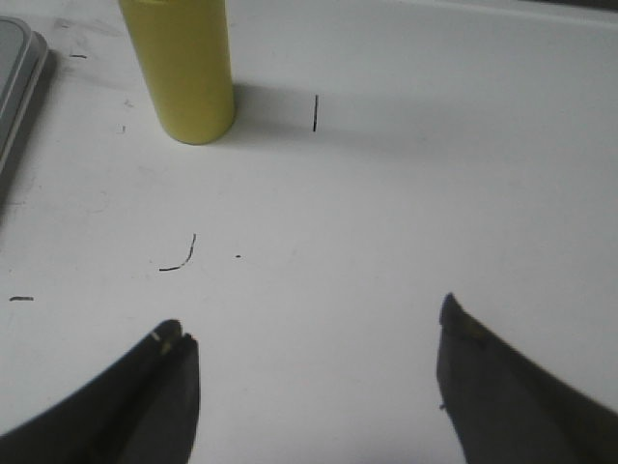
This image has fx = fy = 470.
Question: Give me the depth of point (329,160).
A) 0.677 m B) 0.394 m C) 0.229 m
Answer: B)

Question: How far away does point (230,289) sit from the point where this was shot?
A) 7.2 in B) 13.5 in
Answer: B)

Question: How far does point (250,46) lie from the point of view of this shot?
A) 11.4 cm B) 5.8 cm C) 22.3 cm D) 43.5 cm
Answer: D)

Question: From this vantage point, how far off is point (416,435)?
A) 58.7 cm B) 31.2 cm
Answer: B)

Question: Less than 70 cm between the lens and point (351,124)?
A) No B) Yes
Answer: B)

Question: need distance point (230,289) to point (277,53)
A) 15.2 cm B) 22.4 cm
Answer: B)

